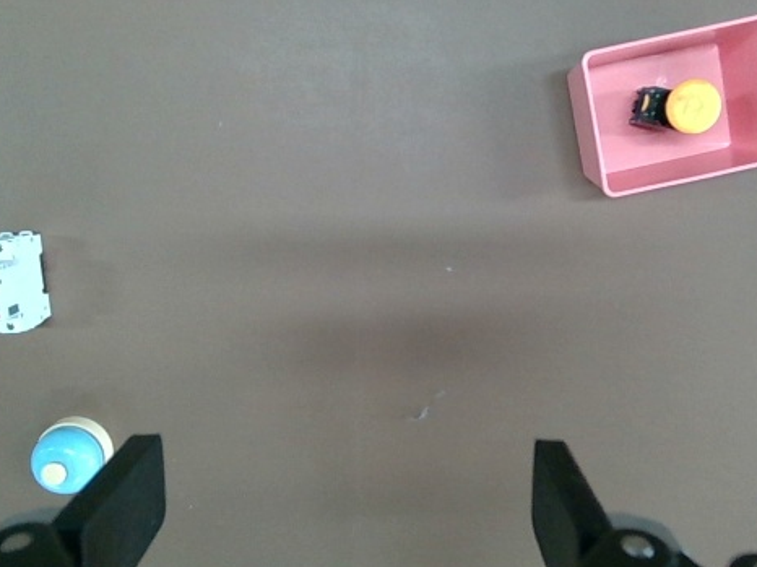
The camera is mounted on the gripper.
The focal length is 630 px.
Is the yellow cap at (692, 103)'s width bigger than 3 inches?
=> no
